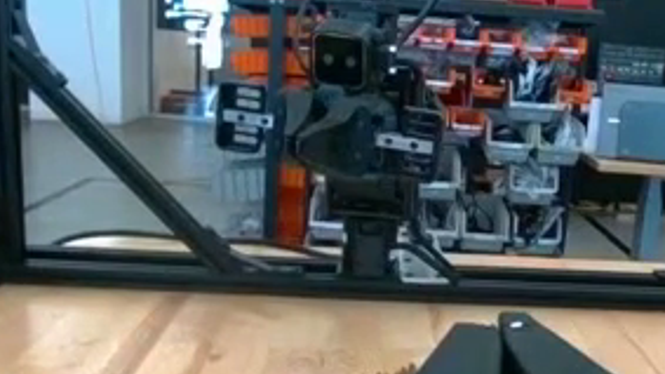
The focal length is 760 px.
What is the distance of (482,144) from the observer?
2.275 meters

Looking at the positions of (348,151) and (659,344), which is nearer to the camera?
(348,151)

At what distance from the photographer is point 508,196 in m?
2.294

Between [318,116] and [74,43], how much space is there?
4.858 meters

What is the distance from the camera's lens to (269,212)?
2.684 m

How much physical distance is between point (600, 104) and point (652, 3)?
2.468 m

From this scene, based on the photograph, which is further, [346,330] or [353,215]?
[353,215]

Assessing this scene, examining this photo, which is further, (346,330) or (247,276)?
(247,276)

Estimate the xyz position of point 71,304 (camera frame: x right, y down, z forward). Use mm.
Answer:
(-236, 108, 727)

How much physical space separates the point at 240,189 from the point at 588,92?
1.380 m

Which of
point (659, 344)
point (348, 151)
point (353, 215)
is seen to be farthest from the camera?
point (353, 215)

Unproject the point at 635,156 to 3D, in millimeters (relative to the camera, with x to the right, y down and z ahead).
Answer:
(924, -94, 2245)

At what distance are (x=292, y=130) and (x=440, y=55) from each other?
70.15 inches

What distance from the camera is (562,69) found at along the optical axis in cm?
225.1

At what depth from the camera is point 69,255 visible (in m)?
0.824

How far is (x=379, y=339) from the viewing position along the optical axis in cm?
66.7

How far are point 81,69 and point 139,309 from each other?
4.694 m

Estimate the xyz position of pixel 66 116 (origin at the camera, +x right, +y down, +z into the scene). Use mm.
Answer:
(-244, -65, 748)

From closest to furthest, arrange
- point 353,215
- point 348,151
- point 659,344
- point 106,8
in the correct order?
point 348,151 → point 659,344 → point 353,215 → point 106,8

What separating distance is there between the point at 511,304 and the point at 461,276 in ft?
0.203

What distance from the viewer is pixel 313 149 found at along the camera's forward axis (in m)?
0.564

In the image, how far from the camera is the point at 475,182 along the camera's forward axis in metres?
2.364

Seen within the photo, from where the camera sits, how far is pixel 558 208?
230.2cm
